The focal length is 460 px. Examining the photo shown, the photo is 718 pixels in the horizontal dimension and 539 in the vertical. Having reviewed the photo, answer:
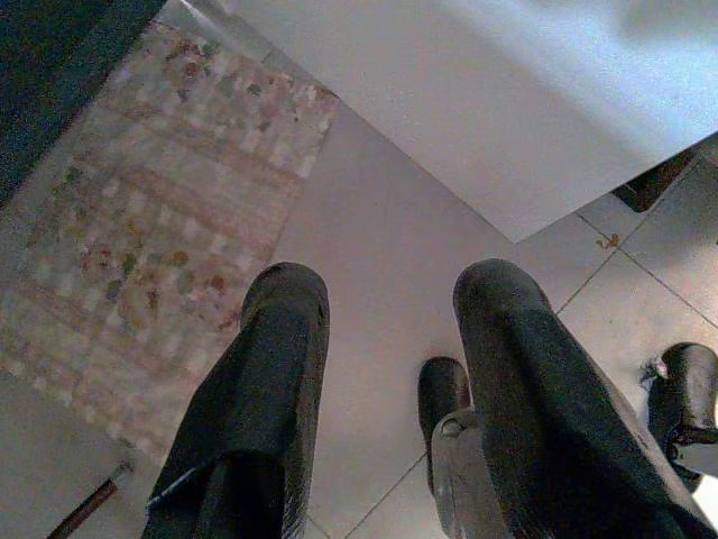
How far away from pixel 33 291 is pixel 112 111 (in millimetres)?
313

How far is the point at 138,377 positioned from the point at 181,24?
1.810 ft

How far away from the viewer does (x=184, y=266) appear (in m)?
0.69

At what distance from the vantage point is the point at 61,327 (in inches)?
28.09

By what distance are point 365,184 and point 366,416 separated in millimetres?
327

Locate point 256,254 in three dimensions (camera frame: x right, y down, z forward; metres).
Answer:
(-0.155, -0.021, 0.674)

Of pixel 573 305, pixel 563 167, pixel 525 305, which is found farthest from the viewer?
pixel 573 305

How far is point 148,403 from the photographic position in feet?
2.25

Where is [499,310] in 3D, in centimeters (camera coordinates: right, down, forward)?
(2.4, 0.7, 7.9)

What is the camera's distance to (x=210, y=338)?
2.219 ft

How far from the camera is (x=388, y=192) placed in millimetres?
650

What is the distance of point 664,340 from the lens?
583mm

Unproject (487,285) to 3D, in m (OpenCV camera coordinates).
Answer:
(0.025, 0.003, 0.090)

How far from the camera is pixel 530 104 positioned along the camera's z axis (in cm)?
26.9

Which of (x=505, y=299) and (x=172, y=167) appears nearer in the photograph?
(x=505, y=299)

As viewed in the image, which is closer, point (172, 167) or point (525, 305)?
point (525, 305)

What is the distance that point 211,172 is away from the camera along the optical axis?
2.266ft

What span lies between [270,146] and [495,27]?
19.52 inches

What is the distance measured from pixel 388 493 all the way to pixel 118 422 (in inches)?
16.50

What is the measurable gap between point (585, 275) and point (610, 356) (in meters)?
0.11

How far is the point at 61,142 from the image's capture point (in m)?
0.73

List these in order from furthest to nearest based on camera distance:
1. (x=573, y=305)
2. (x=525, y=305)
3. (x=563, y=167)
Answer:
1. (x=573, y=305)
2. (x=563, y=167)
3. (x=525, y=305)
